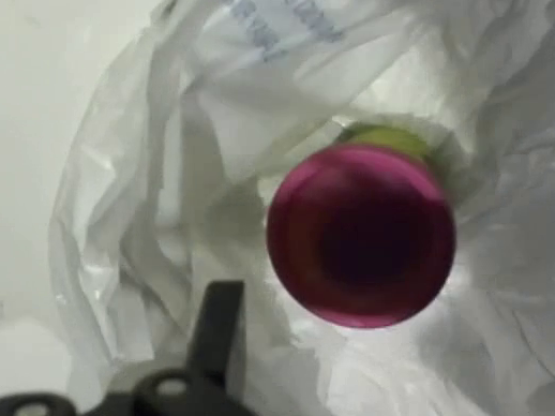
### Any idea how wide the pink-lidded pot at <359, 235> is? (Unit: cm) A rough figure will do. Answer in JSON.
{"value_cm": 5}

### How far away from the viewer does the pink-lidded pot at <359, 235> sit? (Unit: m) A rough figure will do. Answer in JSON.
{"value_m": 0.21}

